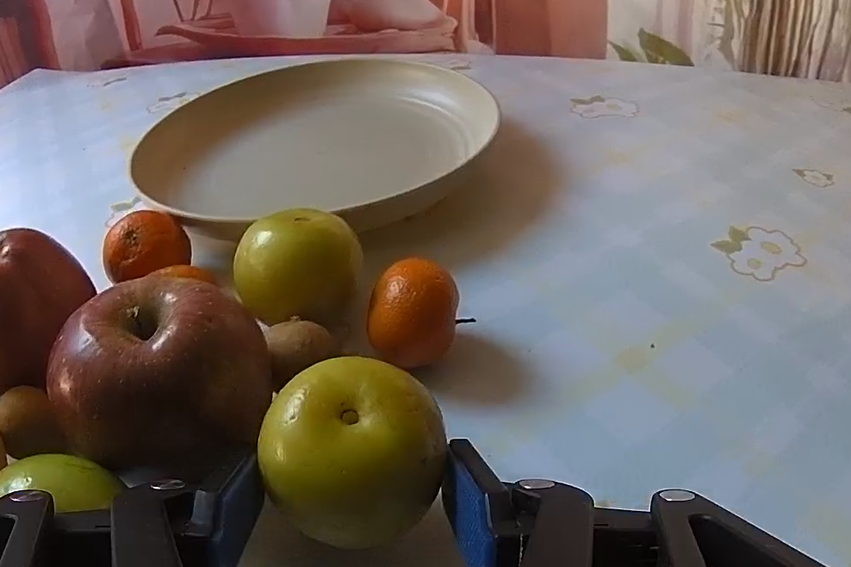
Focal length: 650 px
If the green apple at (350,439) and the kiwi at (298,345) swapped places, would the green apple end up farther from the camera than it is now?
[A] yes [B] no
A
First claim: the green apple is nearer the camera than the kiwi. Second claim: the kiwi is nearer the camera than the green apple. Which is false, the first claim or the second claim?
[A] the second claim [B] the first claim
A
